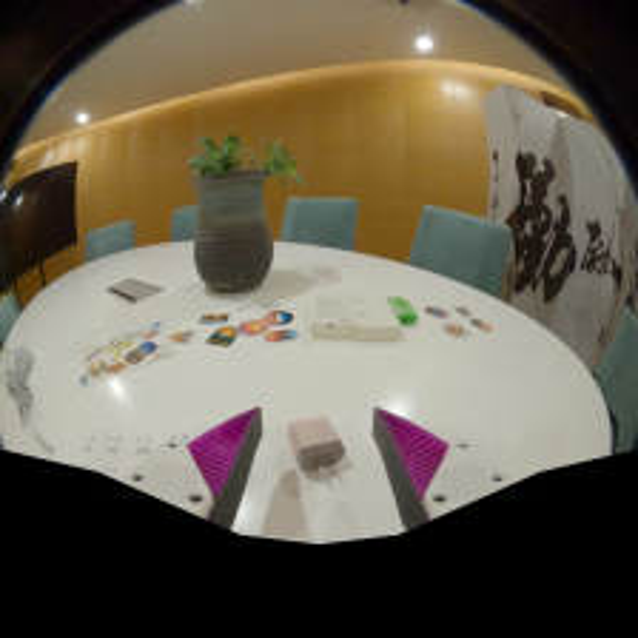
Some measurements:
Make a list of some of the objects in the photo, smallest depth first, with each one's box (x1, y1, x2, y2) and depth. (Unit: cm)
green plant: [188, 134, 302, 185]; 40.3 cm
white box: [310, 296, 356, 339]; 41.0 cm
round colorful sticker: [441, 322, 470, 339]; 43.6 cm
round colorful sticker: [239, 319, 271, 336]; 43.8 cm
green plastic object: [387, 296, 416, 325]; 45.9 cm
round colorful sticker: [265, 310, 293, 325]; 46.8 cm
gray ceramic vase: [194, 171, 273, 293]; 49.1 cm
gray notebook: [108, 279, 162, 302]; 61.0 cm
teal chair: [407, 205, 513, 296]; 91.1 cm
teal chair: [279, 197, 359, 251]; 140.0 cm
teal chair: [171, 205, 197, 242]; 152.0 cm

